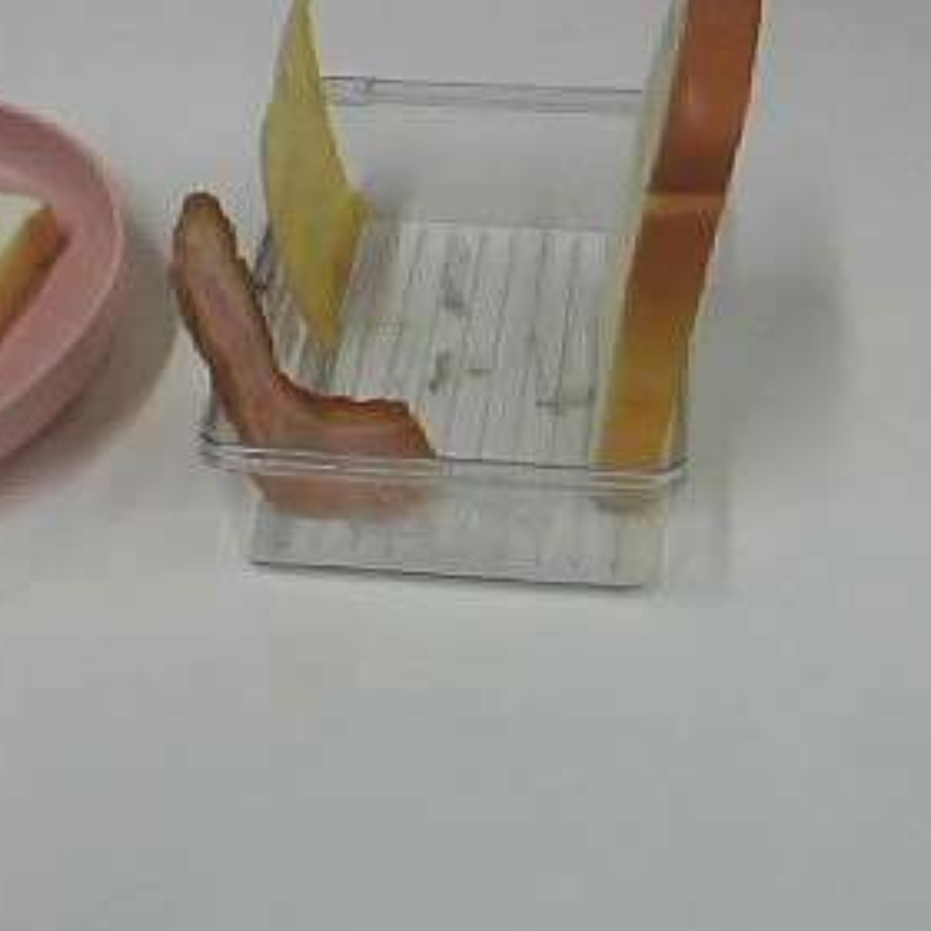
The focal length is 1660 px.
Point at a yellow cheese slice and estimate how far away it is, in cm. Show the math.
Position in the image: (317, 207)
Edge pixels: (282, 38), (338, 319)
Span in the image = sqrt((338 - 282)**2 + (319 - 38)**2) = 287 px
True span ~ 8.8 cm
Depth = focal length * true span / span in the image = 1660 * 8.8 / 287 = 50.9 cm
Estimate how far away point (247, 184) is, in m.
0.60
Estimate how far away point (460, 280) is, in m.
0.57
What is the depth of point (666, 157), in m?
0.41
